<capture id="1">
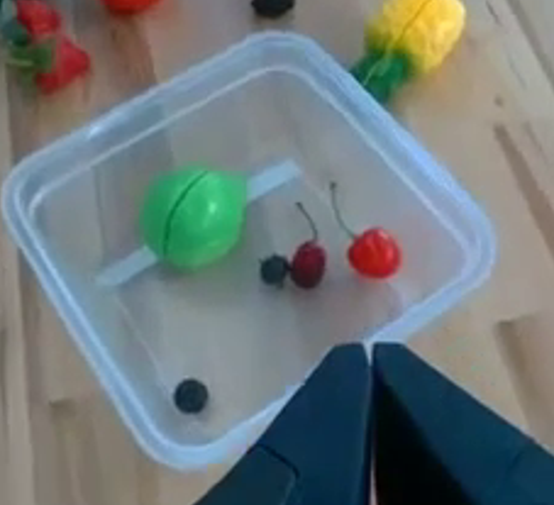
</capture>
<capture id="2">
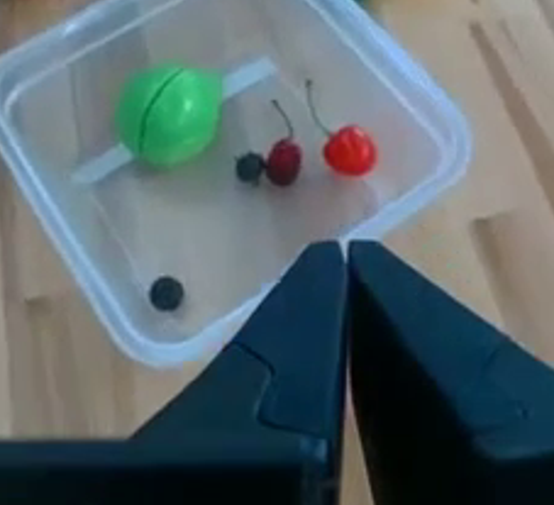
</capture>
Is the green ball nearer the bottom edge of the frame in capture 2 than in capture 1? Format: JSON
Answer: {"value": "no"}
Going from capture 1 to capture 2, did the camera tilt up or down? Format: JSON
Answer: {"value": "down"}
